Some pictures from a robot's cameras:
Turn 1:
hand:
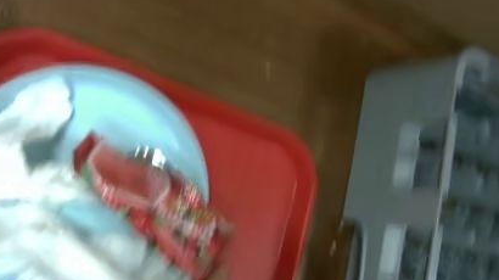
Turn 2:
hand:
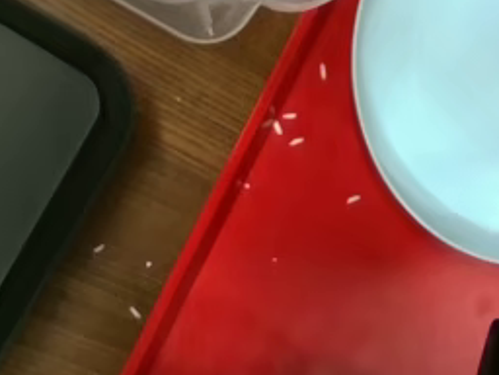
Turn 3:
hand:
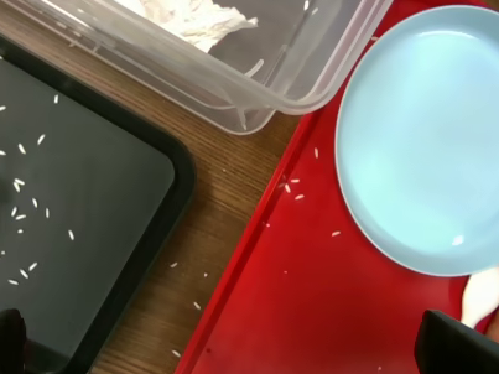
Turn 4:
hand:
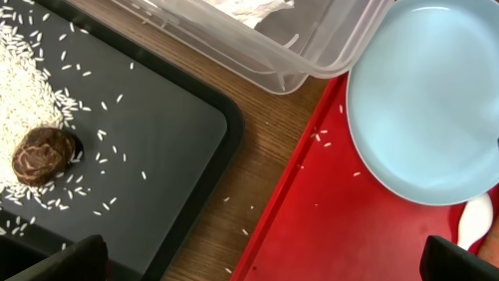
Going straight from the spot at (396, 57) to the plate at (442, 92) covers 5.7 cm.
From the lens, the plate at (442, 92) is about 28.2 cm away.
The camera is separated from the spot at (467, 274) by 7.2 cm.
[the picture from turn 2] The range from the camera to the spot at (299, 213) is 28.8 cm.
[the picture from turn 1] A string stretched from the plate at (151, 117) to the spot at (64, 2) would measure 10.6 cm.
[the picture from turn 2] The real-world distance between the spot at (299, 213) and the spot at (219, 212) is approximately 3.7 cm.
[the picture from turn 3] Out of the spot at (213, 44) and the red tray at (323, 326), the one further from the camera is the red tray at (323, 326).
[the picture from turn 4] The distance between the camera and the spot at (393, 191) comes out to 27.3 cm.
